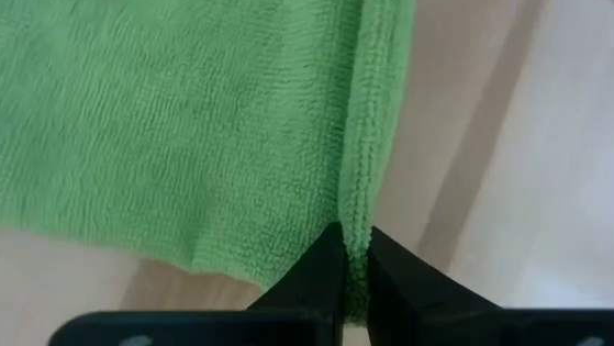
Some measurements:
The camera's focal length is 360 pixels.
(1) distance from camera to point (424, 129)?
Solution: 5.1 inches
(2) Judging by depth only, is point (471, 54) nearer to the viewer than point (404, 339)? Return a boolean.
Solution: false
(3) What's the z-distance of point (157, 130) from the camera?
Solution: 4.7 inches
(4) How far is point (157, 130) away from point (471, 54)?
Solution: 4.6 inches
